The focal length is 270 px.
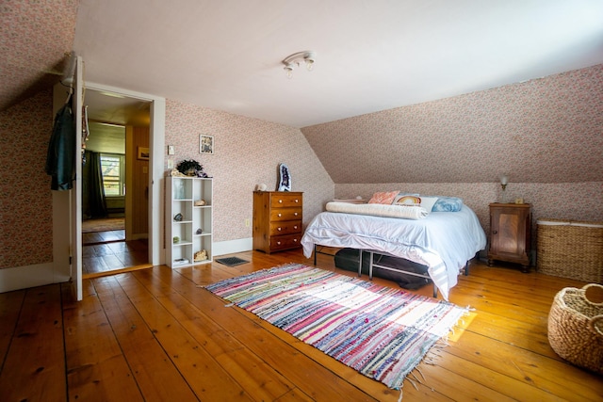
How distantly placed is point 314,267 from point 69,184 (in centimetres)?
267

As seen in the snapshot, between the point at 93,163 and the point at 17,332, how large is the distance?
8465 millimetres

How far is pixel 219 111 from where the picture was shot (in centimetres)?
403

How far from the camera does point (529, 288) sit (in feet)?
9.41

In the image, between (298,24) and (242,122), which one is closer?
(298,24)

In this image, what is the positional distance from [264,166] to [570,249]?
4.19 m

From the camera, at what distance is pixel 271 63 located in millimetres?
2473

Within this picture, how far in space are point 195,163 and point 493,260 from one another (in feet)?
14.1

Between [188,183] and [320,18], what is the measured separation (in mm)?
2630

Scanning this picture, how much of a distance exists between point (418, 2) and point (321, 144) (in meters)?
3.49

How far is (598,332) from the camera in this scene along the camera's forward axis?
150 centimetres

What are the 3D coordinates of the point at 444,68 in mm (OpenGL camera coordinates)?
(1309, 1219, -2496)

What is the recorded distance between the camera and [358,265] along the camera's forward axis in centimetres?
332

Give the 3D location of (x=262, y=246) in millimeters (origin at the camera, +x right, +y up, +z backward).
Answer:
(-618, -715, -4301)

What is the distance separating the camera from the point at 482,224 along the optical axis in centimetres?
406

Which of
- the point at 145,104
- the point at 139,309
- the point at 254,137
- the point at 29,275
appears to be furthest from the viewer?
the point at 254,137

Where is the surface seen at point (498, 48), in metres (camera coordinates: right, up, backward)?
(1.54, 1.19, -2.13)

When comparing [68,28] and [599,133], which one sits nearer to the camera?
[68,28]

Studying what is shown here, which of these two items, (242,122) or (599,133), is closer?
(599,133)

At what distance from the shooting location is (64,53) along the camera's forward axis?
2217 mm

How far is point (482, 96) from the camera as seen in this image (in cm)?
308

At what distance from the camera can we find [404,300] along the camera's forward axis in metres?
2.51

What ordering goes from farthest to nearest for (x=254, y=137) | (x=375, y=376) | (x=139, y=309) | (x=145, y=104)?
(x=254, y=137) > (x=145, y=104) > (x=139, y=309) > (x=375, y=376)
